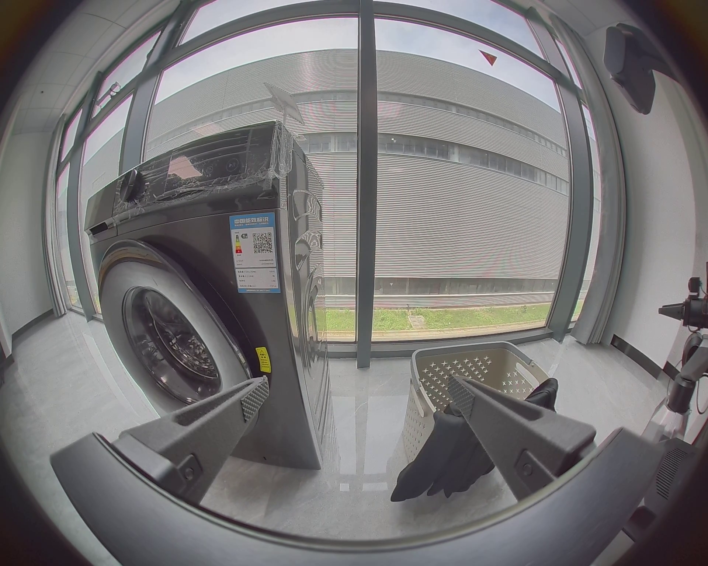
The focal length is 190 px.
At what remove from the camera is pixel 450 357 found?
1.727 feet

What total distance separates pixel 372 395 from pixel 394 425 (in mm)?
168

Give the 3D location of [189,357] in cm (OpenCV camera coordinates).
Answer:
(-44.3, 20.2, 39.8)

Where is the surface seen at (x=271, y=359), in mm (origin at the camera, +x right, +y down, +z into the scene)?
(-135, 128, 289)

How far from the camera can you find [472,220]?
33.84 inches

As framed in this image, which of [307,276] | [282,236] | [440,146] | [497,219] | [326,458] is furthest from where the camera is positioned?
[497,219]

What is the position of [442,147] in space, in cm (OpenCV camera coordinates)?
(42.7, -64.7, 74.9)

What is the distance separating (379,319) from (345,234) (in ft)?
1.59

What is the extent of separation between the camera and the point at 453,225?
2.851 ft

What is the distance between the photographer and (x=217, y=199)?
8.18 inches

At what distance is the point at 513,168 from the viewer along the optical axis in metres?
0.77

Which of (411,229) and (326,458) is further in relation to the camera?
(411,229)

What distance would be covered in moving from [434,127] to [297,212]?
88.8 centimetres

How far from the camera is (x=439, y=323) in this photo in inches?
40.65

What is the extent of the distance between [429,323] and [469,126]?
108.4 centimetres

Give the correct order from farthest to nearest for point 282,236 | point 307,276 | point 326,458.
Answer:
point 326,458
point 307,276
point 282,236

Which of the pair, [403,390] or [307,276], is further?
[403,390]

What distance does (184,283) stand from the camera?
20.4cm

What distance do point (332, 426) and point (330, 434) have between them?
3.3 cm

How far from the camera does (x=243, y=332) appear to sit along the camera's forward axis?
0.27 m

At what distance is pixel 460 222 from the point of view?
86.3 cm

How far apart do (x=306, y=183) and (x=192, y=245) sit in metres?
0.24

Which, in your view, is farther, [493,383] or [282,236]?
[493,383]
